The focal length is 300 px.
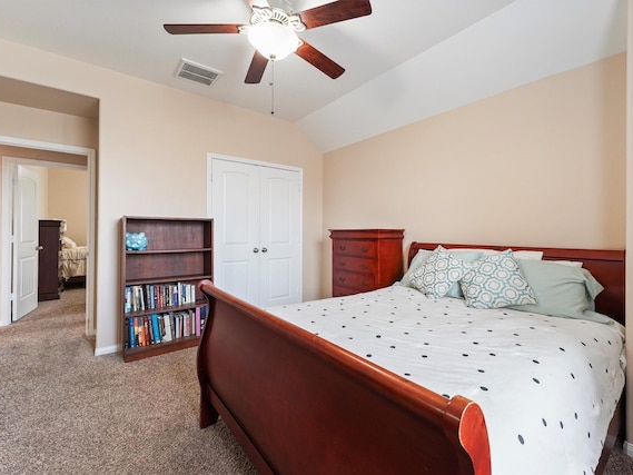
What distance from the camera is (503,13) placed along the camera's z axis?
2.02 metres

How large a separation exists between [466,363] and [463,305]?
3.24 ft

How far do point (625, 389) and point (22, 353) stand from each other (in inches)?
180

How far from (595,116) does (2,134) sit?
16.2ft

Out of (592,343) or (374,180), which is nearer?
(592,343)

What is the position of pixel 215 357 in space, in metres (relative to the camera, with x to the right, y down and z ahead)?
(-0.57, 0.68, 1.72)

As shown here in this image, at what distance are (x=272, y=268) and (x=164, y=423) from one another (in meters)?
2.29

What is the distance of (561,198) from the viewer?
2120mm

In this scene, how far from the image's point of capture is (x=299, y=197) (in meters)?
4.24

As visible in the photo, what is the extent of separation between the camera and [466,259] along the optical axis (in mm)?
2229

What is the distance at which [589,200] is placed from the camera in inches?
78.6

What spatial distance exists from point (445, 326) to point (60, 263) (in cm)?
682

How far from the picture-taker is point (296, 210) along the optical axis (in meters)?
4.21

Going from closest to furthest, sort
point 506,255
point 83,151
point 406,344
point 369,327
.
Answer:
point 406,344, point 369,327, point 506,255, point 83,151

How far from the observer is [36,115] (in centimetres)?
303

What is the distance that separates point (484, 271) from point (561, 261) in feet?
1.81

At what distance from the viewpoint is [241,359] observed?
1.42 metres

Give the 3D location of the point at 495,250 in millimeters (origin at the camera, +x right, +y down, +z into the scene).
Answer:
(1424, 105, 2324)

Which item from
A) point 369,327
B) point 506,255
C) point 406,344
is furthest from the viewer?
point 506,255

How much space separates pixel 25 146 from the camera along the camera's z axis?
3.01 meters

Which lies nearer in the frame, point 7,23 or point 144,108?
point 7,23

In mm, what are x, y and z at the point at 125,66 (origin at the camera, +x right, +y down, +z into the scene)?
(-1758, -1581, 2803)

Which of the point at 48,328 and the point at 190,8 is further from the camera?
the point at 48,328
